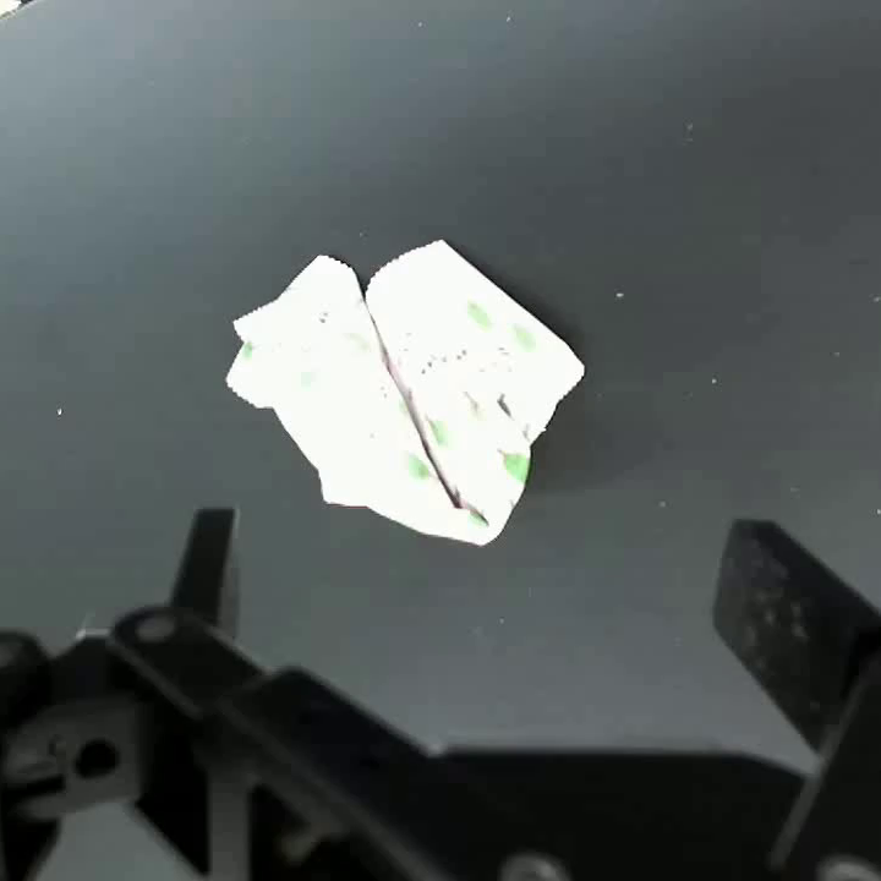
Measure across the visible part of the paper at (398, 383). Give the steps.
Actual span ≈ 14.8 cm
Endpoints: (286, 289), (523, 487)
Apparent span = √((523 − 286)² + (487 − 289)²) = 309 px
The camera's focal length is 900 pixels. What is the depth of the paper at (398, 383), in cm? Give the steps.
Depth = focal length × actual span / apparent span = 900 × 14.8 / 309 = 43.1 cm
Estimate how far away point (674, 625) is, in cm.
49.3
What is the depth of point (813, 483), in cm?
42.7
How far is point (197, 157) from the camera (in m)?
0.427
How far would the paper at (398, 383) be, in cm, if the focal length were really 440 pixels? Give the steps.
Depth = focal length × actual span / apparent span = 440 × 14.8 / 309 = 21.1 cm
